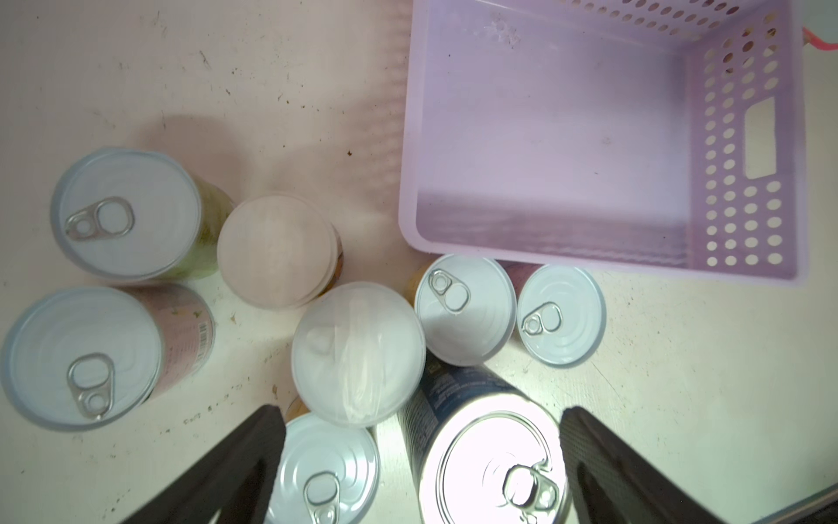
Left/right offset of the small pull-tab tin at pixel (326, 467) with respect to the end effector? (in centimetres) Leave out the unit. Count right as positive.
-5.8
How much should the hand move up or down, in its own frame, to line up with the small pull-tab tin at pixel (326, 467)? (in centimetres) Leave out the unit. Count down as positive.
10.3
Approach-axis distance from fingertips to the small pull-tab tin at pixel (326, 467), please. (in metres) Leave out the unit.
0.045
